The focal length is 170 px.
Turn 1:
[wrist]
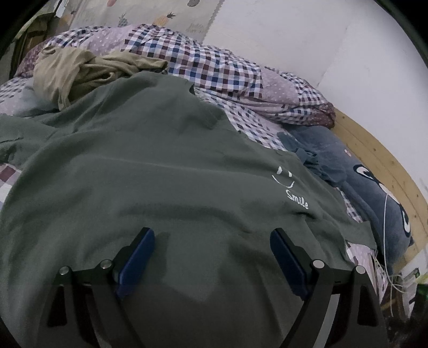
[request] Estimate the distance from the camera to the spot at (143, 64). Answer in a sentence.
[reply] The spot at (143, 64) lies at roughly 0.244 metres from the camera.
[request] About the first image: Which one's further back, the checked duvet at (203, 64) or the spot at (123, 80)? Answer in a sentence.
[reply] Of the checked duvet at (203, 64) and the spot at (123, 80), the one sitting further away is the checked duvet at (203, 64).
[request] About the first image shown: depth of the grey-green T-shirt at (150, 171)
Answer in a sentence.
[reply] The camera is separated from the grey-green T-shirt at (150, 171) by 0.154 metres.
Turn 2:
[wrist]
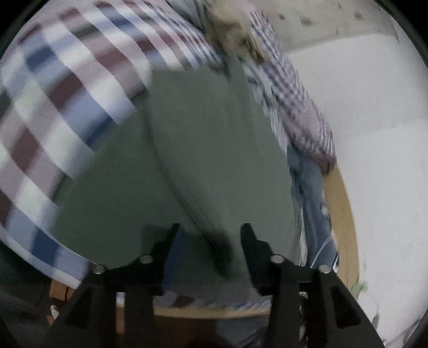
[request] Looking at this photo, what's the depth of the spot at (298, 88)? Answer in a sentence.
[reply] Along the camera's viewing axis, the spot at (298, 88) is 0.762 metres out.
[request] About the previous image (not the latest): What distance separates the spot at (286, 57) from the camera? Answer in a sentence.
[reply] From where the picture was taken, the spot at (286, 57) is about 0.891 metres away.
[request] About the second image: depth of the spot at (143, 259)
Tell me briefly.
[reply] The spot at (143, 259) is at a depth of 0.071 metres.
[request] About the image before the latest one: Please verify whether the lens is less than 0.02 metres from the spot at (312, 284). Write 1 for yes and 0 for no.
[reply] 0
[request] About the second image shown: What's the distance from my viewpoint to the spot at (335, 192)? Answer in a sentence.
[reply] Along the camera's viewing axis, the spot at (335, 192) is 1.066 metres out.
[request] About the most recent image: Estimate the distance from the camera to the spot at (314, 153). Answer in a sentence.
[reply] The camera sees the spot at (314, 153) at a depth of 1.027 metres.
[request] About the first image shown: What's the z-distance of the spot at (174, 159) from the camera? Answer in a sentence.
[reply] The estimated depth of the spot at (174, 159) from the camera is 0.177 metres.
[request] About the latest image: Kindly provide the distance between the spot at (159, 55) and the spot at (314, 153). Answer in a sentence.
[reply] The 3D distance between the spot at (159, 55) and the spot at (314, 153) comes to 1.215 metres.
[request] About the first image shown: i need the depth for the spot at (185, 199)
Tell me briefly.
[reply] The spot at (185, 199) is at a depth of 0.148 metres.
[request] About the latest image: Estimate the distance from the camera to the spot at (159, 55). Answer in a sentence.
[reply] The z-distance from the camera to the spot at (159, 55) is 0.135 metres.
